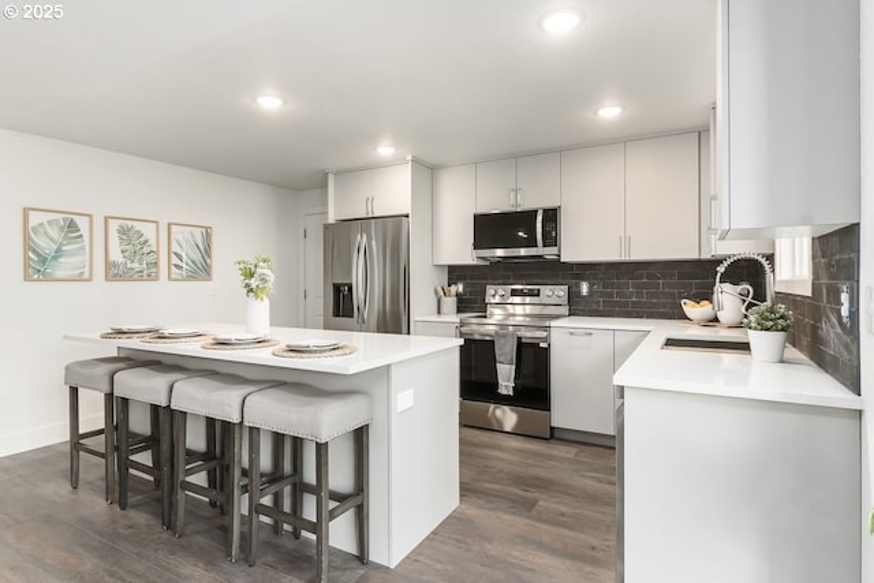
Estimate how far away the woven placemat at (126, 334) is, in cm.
260.5
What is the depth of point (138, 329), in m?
2.691
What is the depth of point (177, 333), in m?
2.570
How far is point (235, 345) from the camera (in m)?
2.229
